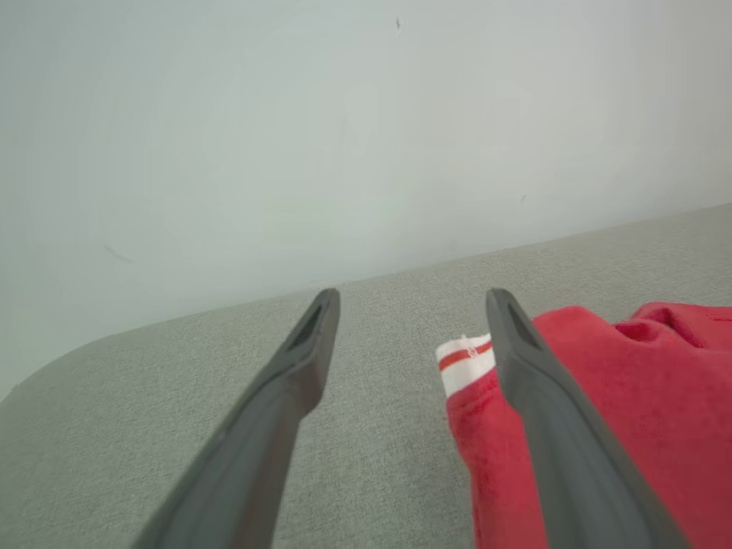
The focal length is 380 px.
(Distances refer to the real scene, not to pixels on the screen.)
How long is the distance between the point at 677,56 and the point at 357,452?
0.681 metres

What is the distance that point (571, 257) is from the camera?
36.9 centimetres

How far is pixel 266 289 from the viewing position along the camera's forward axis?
53.7 centimetres

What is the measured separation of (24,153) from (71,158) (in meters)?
0.046

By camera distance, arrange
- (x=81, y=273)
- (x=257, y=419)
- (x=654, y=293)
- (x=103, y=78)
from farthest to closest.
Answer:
1. (x=81, y=273)
2. (x=103, y=78)
3. (x=654, y=293)
4. (x=257, y=419)

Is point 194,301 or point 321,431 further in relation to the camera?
point 194,301

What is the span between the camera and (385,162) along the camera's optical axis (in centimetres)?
48.5

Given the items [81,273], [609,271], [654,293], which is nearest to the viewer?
[654,293]

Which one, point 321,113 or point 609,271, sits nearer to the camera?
point 609,271

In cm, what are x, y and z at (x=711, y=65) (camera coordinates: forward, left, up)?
(49.1, -53.2, 32.3)

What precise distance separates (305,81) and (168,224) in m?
0.240

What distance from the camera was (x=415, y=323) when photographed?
303mm

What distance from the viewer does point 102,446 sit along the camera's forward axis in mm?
251

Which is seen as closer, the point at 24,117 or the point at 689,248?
the point at 689,248

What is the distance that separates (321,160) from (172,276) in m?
0.246

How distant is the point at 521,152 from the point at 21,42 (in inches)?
23.04

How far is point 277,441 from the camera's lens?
7.3cm

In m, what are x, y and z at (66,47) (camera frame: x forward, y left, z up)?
(0.384, 0.304, 0.230)

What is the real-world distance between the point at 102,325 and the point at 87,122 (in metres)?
0.260

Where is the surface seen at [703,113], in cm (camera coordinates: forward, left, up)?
(52.5, -54.5, 26.1)

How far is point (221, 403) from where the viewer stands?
0.265 meters

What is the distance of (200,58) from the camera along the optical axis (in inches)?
15.94

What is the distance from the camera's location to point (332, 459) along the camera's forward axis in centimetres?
21.1
